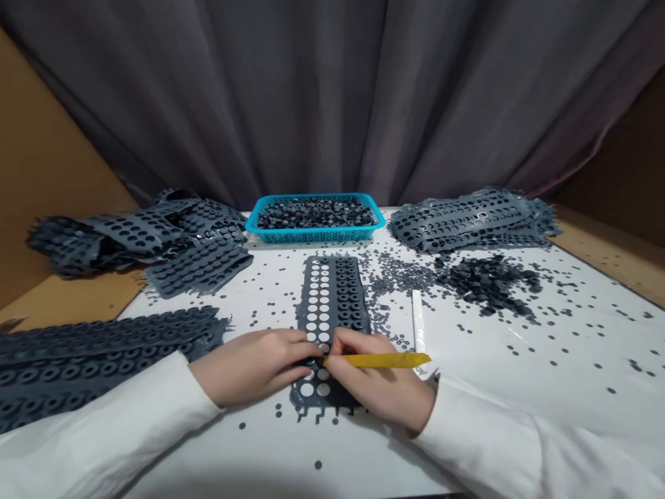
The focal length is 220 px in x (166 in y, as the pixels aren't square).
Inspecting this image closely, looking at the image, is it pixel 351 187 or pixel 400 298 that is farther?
pixel 351 187

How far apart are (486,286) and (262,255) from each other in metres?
0.396

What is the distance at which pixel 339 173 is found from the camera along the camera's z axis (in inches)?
20.26

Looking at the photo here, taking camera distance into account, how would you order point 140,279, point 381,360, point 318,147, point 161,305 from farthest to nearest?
point 318,147
point 140,279
point 161,305
point 381,360

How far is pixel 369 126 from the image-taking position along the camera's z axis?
0.409 meters

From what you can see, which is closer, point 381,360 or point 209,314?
point 381,360

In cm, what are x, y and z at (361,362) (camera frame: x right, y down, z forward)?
(2.7, 14.3, 21.2)

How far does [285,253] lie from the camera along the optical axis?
43.9cm

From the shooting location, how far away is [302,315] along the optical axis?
0.316 metres

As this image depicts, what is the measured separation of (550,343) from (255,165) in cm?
66.6

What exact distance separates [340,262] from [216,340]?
0.239 metres

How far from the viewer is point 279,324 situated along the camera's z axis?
0.308 meters

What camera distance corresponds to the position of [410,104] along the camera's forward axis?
1.282ft

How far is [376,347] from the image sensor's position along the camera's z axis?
215mm

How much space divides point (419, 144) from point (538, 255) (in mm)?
390

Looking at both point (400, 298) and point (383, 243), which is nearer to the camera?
point (400, 298)

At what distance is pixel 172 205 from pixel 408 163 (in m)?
0.550

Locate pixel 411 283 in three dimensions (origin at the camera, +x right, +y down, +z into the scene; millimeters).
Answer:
(133, 75, 371)

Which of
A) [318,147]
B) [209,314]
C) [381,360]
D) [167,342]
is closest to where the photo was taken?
[381,360]

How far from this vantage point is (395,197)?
59.9 cm

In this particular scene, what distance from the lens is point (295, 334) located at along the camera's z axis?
239 mm

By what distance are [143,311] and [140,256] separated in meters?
0.132

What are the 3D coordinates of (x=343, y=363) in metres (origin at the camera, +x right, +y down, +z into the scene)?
(0.010, 0.144, 0.209)
